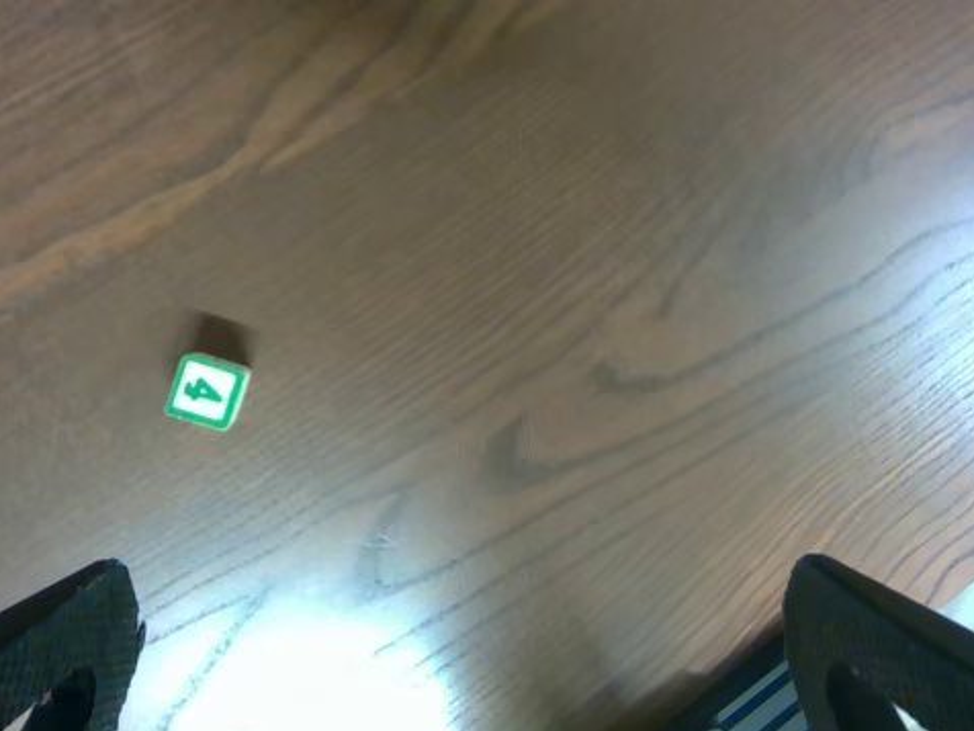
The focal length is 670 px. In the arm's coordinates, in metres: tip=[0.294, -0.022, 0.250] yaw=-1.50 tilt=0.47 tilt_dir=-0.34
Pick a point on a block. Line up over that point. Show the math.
Block: at (207, 390)
Spot straight below the gripper: (355, 431)
Gap right in the picture ~ -0.071 m
Gap up in the picture ~ 0.023 m
Picture right, in the arm's axes = (cos(yaw), sin(yaw)) = (cos(-1.50), sin(-1.50)) = (0.071, -0.997)
Picture up, in the arm's axes = (-sin(yaw), cos(yaw)) = (0.997, 0.071)
Move = gap right * picture right + gap up * picture up = -0.071 * (0.071, -0.997) + 0.023 * (0.997, 0.071) = (0.018, 0.072) m
New position = tip + move = (0.294, -0.022) + (0.018, 0.072) = (0.312, 0.050) m
Distance to move = sqrt(0.018**2 + 0.072**2) = 0.074 m
Lined up already (within 0.02 m)? 0.074 >= 0.02, so no
